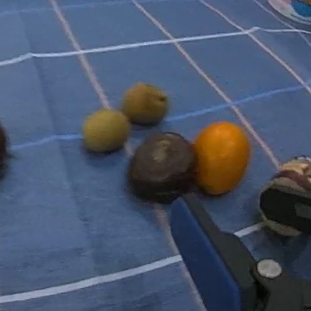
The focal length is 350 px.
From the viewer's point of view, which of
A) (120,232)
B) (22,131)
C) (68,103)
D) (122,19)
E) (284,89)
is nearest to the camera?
(120,232)

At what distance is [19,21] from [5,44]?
44mm

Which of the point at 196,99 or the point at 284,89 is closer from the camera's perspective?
the point at 196,99

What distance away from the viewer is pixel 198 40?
311mm

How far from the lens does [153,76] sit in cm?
26.2

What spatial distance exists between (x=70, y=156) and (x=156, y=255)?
0.076 meters

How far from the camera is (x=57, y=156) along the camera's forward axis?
0.191 m

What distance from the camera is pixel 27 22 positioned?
0.950ft

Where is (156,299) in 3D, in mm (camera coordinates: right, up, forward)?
(4, -65, 148)

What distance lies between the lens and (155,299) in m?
0.148

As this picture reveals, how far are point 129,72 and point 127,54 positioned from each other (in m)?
0.027

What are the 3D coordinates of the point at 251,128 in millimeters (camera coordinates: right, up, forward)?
(69, 17, 238)

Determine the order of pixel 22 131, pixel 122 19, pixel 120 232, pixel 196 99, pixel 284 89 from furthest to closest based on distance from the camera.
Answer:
pixel 122 19
pixel 284 89
pixel 196 99
pixel 22 131
pixel 120 232

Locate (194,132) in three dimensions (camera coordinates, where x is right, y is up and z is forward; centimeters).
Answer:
(2.6, 1.5, 22.7)

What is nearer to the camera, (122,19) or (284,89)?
(284,89)

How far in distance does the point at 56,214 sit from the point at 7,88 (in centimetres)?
11.1

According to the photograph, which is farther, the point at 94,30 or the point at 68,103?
the point at 94,30

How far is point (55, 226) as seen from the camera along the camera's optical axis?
0.162m

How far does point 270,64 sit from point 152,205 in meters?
0.193

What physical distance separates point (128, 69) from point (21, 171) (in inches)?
4.89

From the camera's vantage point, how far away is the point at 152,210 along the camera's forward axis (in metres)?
0.180

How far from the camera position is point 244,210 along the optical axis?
0.625ft

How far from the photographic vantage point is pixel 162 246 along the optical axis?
16.7 centimetres
